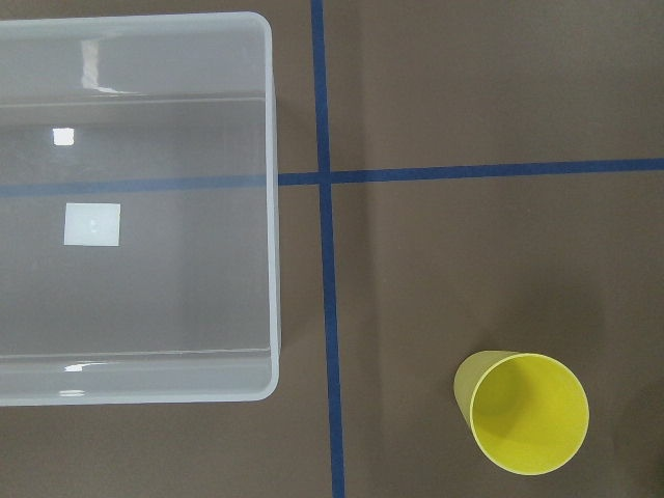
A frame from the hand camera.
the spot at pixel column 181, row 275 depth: 40 centimetres.
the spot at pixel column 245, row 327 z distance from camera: 39 centimetres.
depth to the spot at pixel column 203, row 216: 40 centimetres.
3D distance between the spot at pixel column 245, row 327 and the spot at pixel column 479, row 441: 20 centimetres.
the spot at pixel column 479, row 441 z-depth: 35 centimetres.
